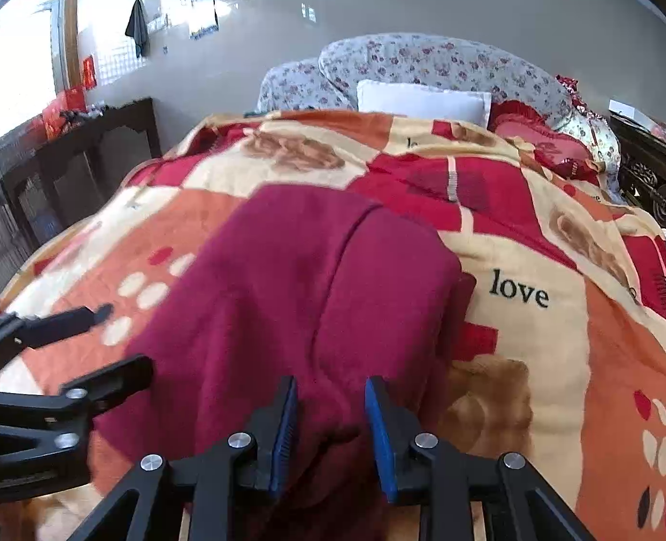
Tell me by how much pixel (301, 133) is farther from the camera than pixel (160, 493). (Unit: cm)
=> 43.6 centimeters
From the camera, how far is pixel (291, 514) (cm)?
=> 8.2 centimeters
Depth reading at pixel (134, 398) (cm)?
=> 11.9 centimeters
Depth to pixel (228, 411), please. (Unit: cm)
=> 11.2 centimeters
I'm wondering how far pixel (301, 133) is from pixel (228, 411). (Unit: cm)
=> 47.9 centimeters
